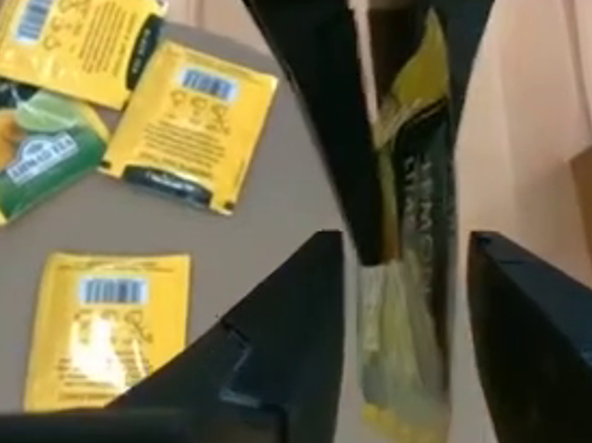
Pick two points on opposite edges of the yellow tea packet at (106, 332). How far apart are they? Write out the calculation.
Physical size ≈ 6.4 cm
Edge pixels: (34, 331), (183, 334)
Size in pixels = sqrt((183 - 34)^2 + (334 - 331)^2) = 149 px
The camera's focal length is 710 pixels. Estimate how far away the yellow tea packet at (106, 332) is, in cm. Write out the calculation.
Distance = focal length * physical size / size in pixels = 710 * 6.4 / 149 = 30.5 cm
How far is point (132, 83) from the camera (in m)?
0.344
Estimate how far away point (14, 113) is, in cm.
33.2
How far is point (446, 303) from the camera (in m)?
0.114
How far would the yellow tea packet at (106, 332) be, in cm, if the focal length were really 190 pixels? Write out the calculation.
Distance = focal length * physical size / size in pixels = 190 * 6.4 / 149 = 8.2 cm
